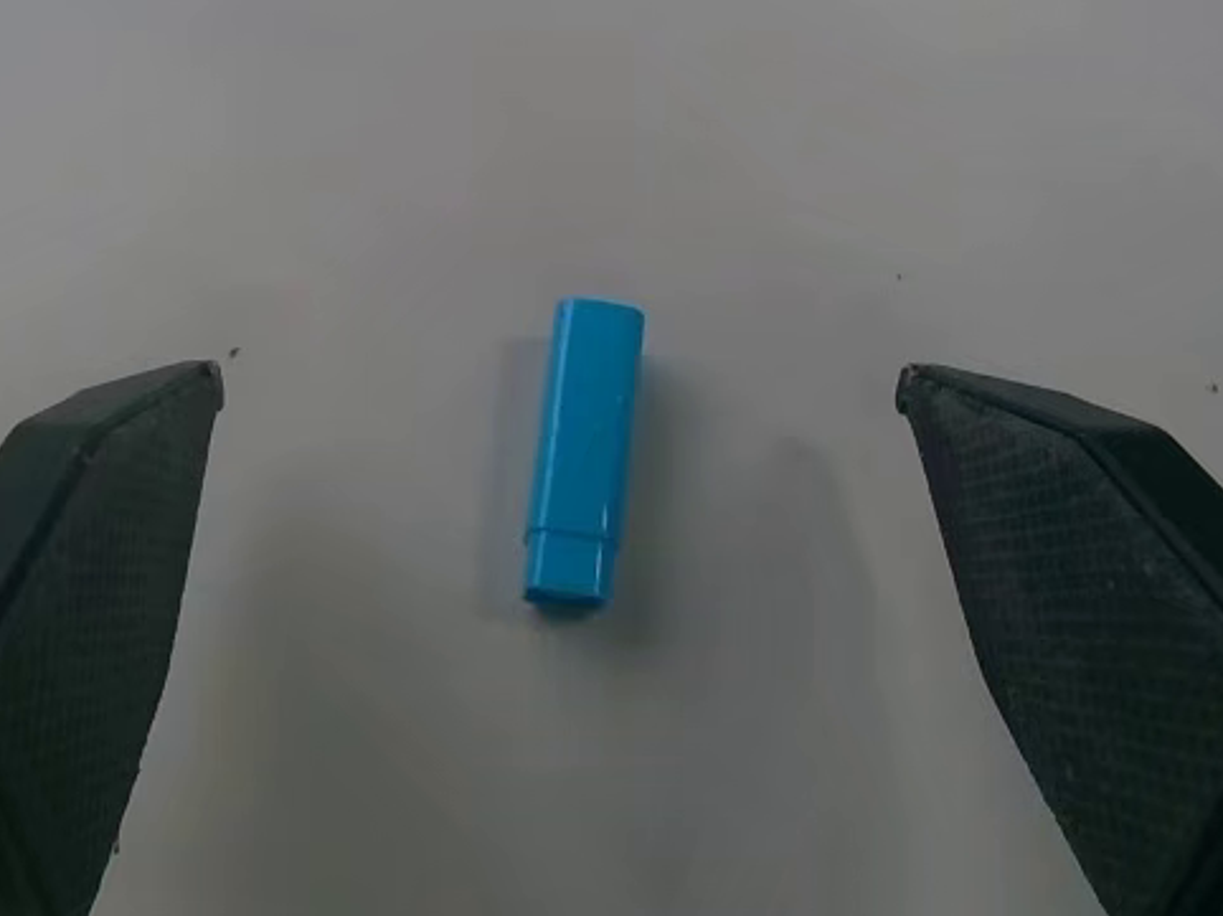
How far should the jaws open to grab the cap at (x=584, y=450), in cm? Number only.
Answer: 1.0
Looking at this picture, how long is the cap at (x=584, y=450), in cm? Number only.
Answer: 3.4
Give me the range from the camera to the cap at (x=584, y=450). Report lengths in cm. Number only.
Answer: 10.8
